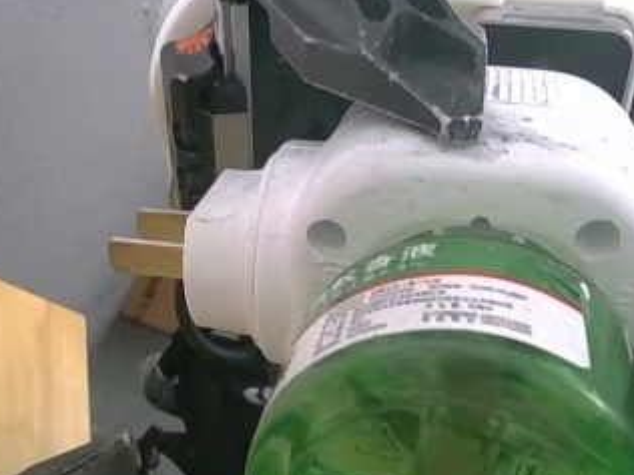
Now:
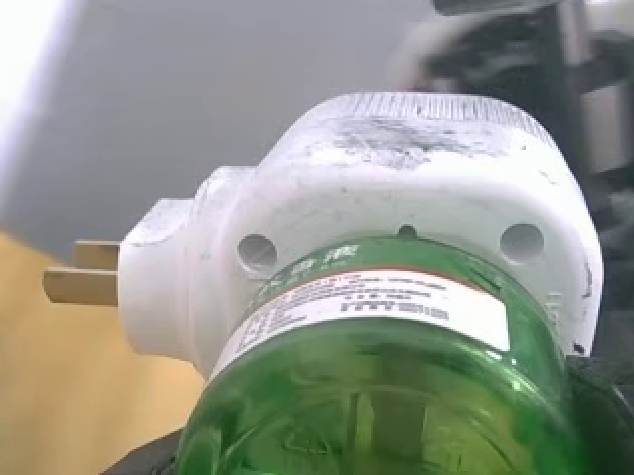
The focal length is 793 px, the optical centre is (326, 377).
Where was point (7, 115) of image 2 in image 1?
out of view
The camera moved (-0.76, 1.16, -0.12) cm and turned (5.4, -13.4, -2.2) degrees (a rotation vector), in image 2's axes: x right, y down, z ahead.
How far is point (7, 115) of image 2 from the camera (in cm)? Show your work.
In image 1: out of view, so can't triangulate
Depth: about 72.6 cm
